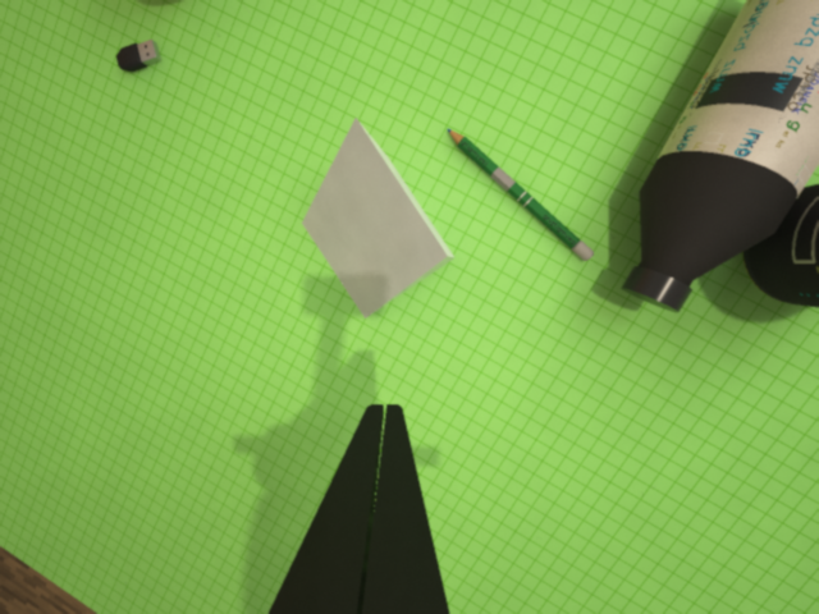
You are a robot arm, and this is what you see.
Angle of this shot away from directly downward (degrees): 11°
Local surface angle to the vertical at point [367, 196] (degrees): 46°
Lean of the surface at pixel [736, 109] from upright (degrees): 51°
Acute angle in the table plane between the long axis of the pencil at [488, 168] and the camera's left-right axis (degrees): 42°
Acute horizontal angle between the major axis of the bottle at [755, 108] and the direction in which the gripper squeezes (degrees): 65°
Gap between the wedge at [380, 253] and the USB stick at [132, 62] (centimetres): 15.0 centimetres
